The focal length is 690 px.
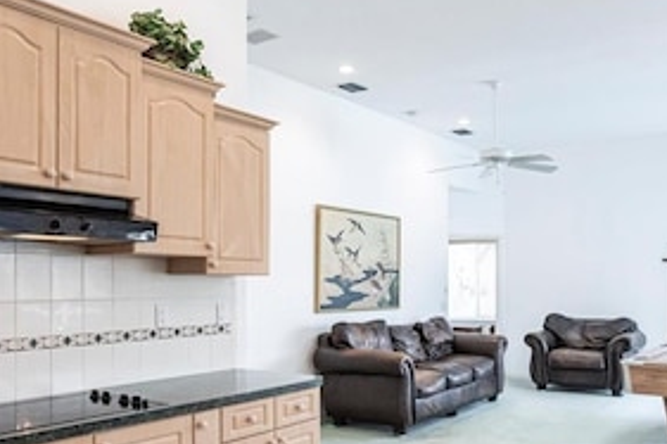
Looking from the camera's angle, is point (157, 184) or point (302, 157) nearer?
point (157, 184)

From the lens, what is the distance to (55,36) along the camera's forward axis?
251 centimetres

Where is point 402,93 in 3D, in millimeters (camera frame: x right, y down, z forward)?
(651, -1182, 6661)

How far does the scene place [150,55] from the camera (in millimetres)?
3058

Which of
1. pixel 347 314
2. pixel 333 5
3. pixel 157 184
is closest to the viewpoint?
pixel 157 184

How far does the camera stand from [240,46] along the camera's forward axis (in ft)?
12.5

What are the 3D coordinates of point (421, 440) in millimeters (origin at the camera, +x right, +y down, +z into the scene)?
(727, 1814, 5579)

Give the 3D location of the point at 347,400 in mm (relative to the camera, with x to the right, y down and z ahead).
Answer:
(126, 1573, 5960)

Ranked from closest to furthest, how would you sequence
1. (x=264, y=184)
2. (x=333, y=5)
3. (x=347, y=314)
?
(x=264, y=184)
(x=333, y=5)
(x=347, y=314)

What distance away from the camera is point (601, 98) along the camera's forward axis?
671 cm

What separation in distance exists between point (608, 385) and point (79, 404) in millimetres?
6523

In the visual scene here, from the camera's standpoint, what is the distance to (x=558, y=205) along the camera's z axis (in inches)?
351

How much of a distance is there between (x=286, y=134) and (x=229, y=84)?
97.5 inches

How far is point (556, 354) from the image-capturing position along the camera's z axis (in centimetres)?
783

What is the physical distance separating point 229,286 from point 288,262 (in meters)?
2.46

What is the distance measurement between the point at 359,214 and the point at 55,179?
467cm

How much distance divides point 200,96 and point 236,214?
0.59 meters

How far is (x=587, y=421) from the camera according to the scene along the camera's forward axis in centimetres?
627

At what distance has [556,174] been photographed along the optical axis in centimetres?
897

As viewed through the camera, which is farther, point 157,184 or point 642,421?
point 642,421

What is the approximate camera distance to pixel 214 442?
2.70m

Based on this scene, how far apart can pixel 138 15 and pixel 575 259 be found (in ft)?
23.0

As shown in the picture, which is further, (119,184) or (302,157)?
(302,157)
